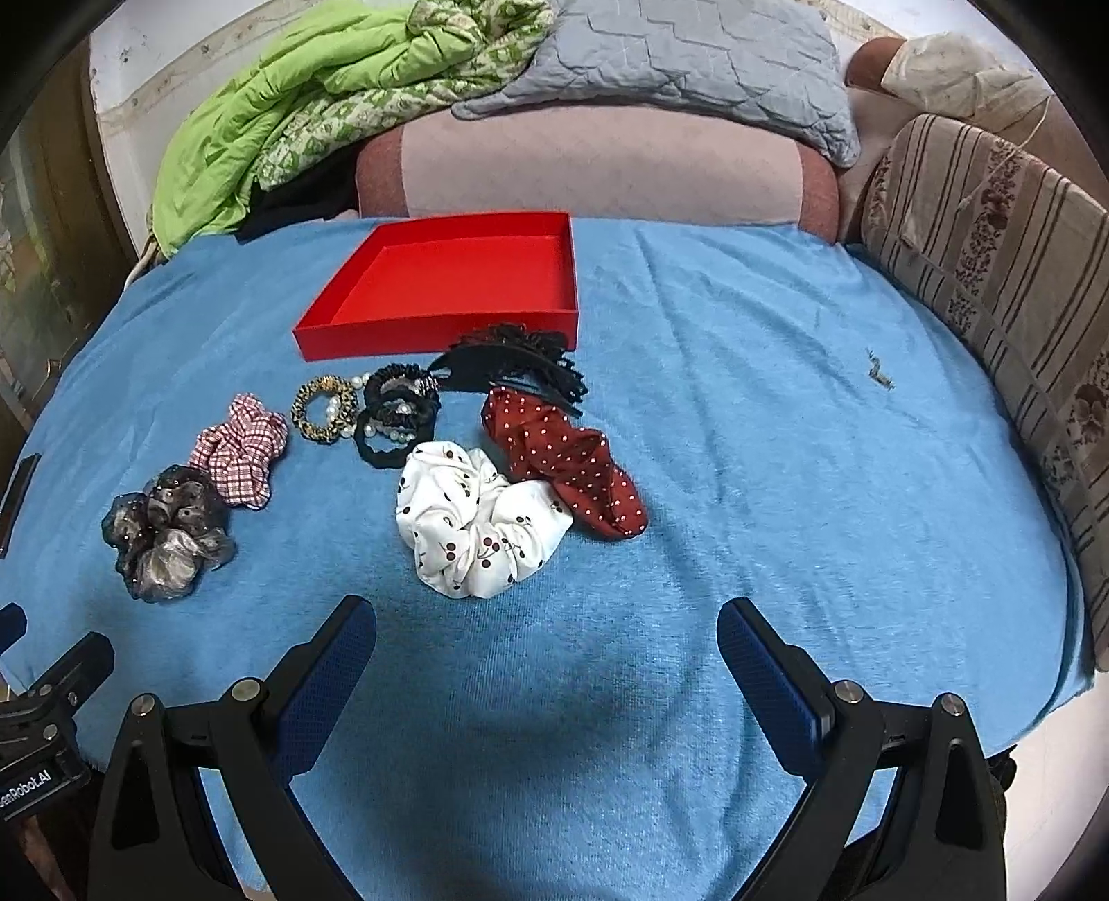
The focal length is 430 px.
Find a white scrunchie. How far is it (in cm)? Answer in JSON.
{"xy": [479, 533], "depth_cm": 17.7}
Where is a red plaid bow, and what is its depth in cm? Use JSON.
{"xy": [236, 452], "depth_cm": 22.8}
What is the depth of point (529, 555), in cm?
18.5
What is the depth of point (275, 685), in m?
0.064
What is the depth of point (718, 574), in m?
0.198
